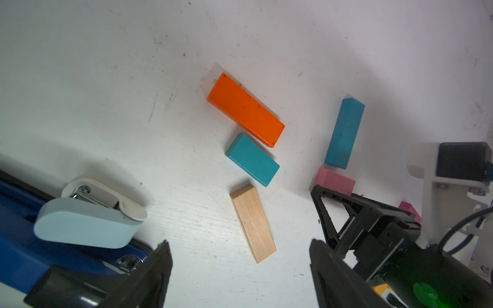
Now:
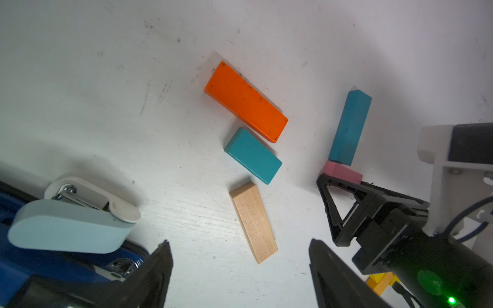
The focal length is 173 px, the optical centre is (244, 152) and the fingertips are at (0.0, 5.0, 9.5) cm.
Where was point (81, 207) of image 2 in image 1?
[95, 205]
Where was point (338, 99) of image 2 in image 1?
[333, 106]
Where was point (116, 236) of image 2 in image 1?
[126, 232]
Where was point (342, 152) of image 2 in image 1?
[337, 157]
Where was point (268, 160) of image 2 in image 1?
[266, 164]
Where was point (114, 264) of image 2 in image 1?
[122, 261]
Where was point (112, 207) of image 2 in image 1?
[122, 206]
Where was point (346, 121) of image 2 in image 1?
[340, 127]
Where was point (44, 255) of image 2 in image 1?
[61, 248]
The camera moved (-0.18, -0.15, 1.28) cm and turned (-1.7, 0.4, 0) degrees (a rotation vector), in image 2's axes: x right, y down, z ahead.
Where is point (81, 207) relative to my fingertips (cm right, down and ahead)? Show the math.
In image 1: (95, 205)
Lens distortion: small
Without the rotation = (95, 205) rotated by (1.7, -0.4, 0) degrees = (94, 200)
Disparity in x = 94 - 81 = 13 px
Pixels from centre = 94 - 244 = -150 px
Depth = (focal length × move right - pixels from centre × move ahead) / disparity = (173 × (-0.18) - (-150) × 1.28) / 13 = (-31.14 - (-192)) / 13 = 160.86 / 13 = 12.4 cm
Right of the camera ≈ -11.7 cm
Down from the camera ≈ 3.7 cm
From the fingertips = (right, down, depth) - fingertips = (-11.7, 3.7, 12.4) - (0.0, 5.0, 9.5) = (-11.7, -1.3, 2.9) cm
Between the fingers? no
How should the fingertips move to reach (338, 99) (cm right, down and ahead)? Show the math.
In image 1: (333, 106)
Lens distortion: small
Without the rotation = (333, 106) rotated by (1.7, -0.4, 0) degrees = (332, 101)
Disparity in x = 332 - 338 = -6 px, too small to triangulate
Estimated depth ≈ 22.7 cm
Right of the camera ≈ 12.4 cm
Down from the camera ≈ -6.5 cm
From the fingertips = (right, down, depth) - fingertips = (12.4, -6.5, 22.7) - (0.0, 5.0, 9.5) = (12.4, -11.5, 13.2) cm
Between the fingers? no
